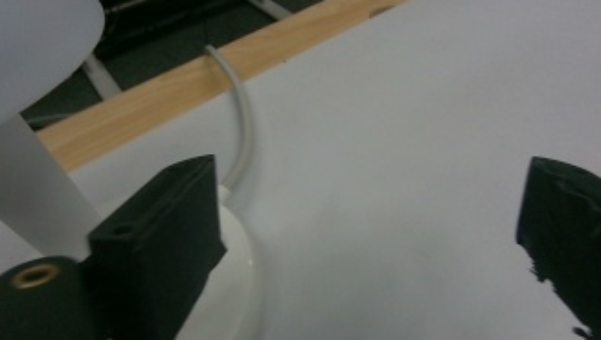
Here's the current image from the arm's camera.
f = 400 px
Prompt: Is point column 574, row 129 nearer to the point the photo was taken from than point column 480, row 243?
1. Yes 2. No
Response: 2

Prompt: the depth at point column 453, row 276?
1. 0.197 meters 2. 0.393 meters 3. 0.782 meters 4. 1.557 meters
Response: 1

Prompt: For the log: distance between point column 480, row 243 and point column 397, row 315?
1. 0.117 meters 2. 0.033 meters 3. 0.062 meters
Response: 3

Prompt: camera to point column 127, row 276 distance pls
1. 0.042 meters 2. 0.068 meters
Response: 2

Prompt: Quick one: point column 296, row 300 nearer the lens than point column 72, row 230?
1. No 2. Yes
Response: 1

